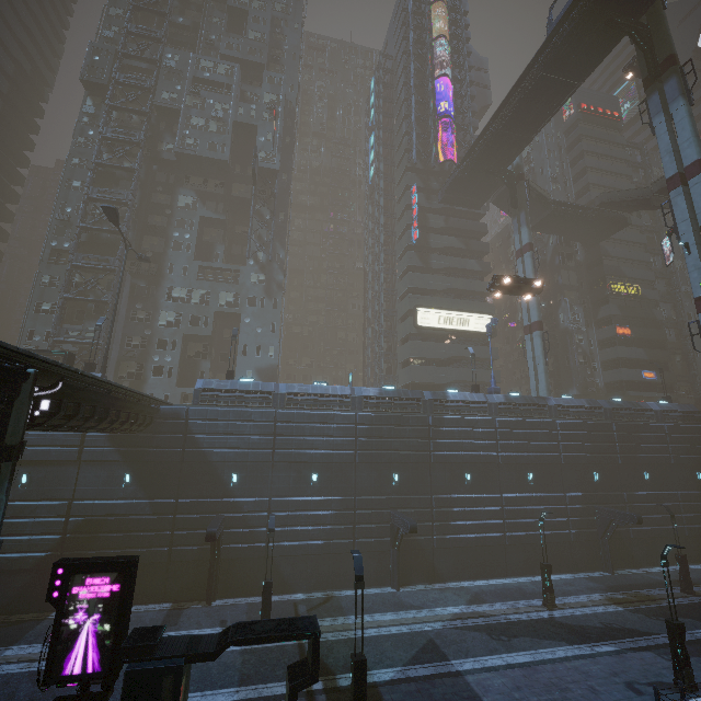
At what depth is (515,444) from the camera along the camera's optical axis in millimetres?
29188

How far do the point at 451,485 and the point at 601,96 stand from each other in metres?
70.1

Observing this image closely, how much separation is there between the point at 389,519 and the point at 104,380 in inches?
803

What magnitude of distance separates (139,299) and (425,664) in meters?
40.5

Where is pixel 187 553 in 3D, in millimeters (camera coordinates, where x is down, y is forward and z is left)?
(12907, 22266, 10333)

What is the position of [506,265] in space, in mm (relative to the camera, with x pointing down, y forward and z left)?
(-14781, 61031, -27178)

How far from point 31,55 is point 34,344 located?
1810 inches

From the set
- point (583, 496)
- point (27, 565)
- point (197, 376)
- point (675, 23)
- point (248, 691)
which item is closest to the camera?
point (248, 691)

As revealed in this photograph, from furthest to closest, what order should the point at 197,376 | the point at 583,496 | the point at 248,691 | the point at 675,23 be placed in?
the point at 675,23, the point at 197,376, the point at 583,496, the point at 248,691

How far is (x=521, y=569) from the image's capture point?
88.7ft

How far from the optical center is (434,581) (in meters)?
25.5

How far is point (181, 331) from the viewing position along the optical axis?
39.1 metres

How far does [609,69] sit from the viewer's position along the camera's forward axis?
77.4 metres

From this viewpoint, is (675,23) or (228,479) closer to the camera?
(228,479)

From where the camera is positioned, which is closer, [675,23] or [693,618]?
[693,618]

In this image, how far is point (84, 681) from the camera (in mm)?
10344

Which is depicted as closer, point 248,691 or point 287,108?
point 248,691

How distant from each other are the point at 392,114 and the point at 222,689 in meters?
66.6

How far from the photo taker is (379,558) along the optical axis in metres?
24.9

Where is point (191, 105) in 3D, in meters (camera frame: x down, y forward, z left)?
(-29.90, 42.81, 19.47)

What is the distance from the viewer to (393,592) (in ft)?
77.9

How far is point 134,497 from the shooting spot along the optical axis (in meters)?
22.7

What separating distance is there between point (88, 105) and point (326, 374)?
50391mm
